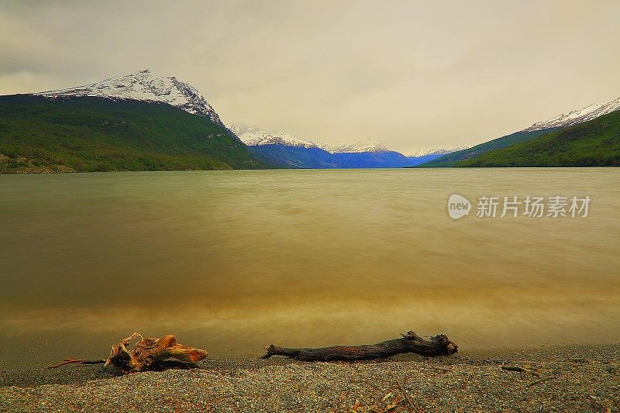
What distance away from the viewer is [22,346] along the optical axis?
8.93 metres

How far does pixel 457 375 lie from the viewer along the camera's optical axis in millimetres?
6344

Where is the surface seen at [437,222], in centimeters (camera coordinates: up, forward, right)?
(-153, 3056, 1202)

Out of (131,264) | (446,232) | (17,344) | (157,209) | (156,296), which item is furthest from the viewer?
(157,209)

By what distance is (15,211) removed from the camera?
38188 mm

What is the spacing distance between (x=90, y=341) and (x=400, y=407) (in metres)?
8.77

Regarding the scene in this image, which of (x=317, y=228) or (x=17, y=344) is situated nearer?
(x=17, y=344)

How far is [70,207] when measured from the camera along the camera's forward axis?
40906 mm

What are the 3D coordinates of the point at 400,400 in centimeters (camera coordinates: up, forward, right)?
(-322, 536, 149)

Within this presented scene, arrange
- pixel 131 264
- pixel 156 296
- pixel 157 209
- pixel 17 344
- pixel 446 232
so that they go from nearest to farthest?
pixel 17 344 < pixel 156 296 < pixel 131 264 < pixel 446 232 < pixel 157 209

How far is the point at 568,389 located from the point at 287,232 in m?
22.7

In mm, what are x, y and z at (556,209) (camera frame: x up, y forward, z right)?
(-359, 37531, 28485)

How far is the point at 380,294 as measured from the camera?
13055mm

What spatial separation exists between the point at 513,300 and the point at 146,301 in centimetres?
1383

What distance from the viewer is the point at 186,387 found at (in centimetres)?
597

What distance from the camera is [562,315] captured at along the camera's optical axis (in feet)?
35.3

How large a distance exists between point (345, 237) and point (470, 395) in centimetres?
1909

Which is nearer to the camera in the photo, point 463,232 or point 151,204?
point 463,232

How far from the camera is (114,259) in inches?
717

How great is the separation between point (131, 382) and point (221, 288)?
744cm

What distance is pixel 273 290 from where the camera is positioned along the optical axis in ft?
44.9

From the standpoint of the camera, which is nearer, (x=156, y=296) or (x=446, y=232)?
(x=156, y=296)

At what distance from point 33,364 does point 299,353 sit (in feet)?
21.5
